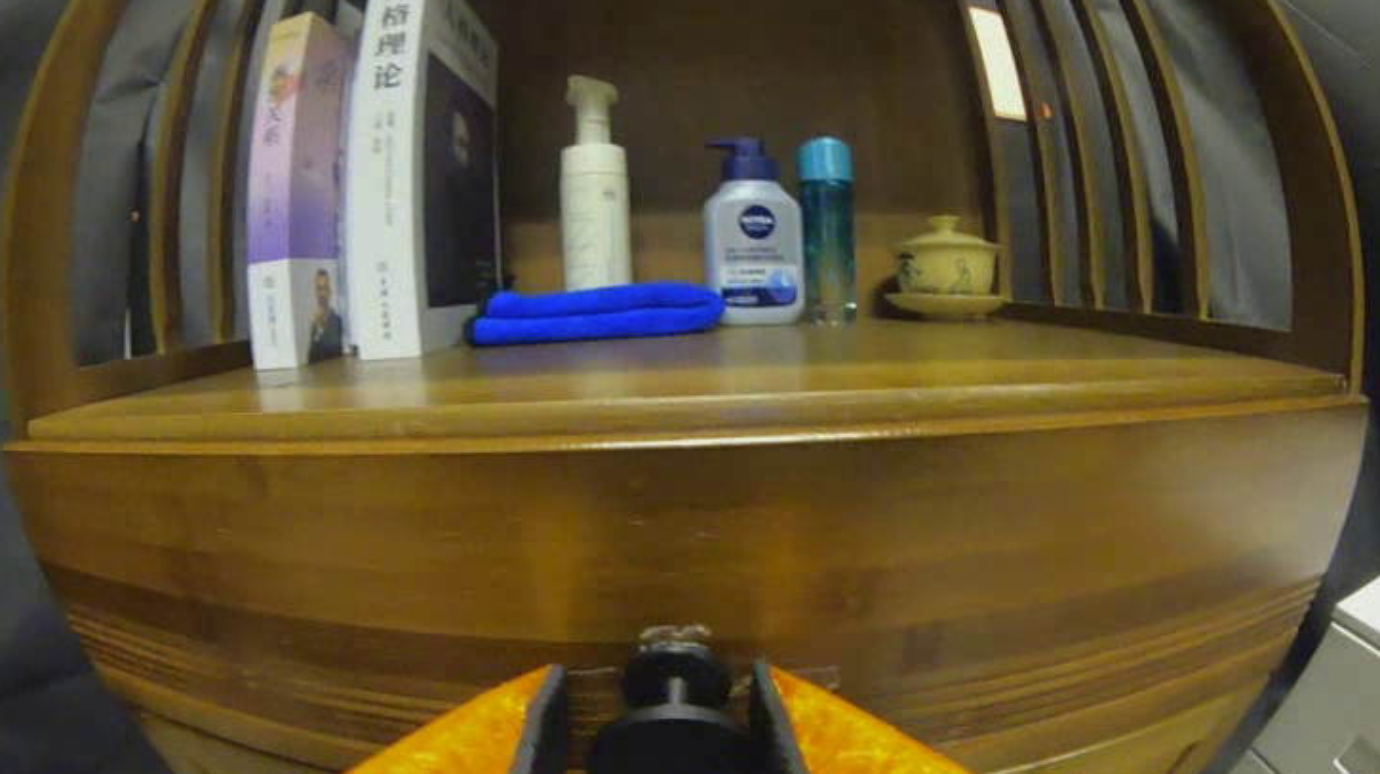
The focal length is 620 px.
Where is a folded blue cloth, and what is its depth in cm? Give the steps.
Pixel: (596, 312)
Edge pixels: (475, 321), (724, 305)
Size in the image = √((724 − 475)² + (321 − 305)²) = 250 px
Physical size ≈ 12.8 cm
Depth = focal length × physical size ÷ size in the image = 620 × 12.8 ÷ 250 = 31.7 cm
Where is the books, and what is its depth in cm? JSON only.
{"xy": [374, 168], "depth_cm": 25.0}
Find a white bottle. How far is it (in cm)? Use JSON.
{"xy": [594, 187], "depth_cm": 34.8}
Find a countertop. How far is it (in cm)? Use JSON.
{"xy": [678, 390], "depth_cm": 15.7}
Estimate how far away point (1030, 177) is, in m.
0.382
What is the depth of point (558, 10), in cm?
40.5
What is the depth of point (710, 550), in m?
0.146
